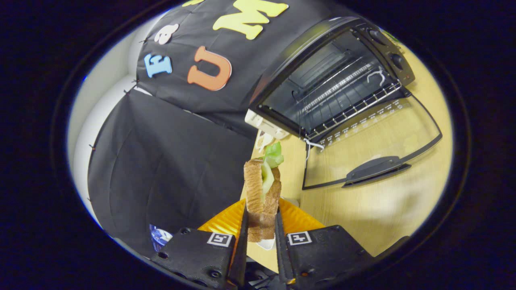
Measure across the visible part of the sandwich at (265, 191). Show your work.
True size ≈ 3.1 cm
Edges: (245, 190), (280, 193)
Apparent size = √((280 − 245)² + (193 − 190)²) = 35 px
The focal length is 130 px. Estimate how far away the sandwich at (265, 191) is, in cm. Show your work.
Distance = focal length × true size ÷ apparent size = 130 × 3.1 ÷ 35 = 11.5 cm
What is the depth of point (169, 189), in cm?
70.7
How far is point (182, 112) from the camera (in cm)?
85.4
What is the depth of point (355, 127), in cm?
20.8
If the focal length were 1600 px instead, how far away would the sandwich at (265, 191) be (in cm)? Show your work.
Distance = focal length × true size ÷ apparent size = 1600 × 3.1 ÷ 35 = 141.7 cm
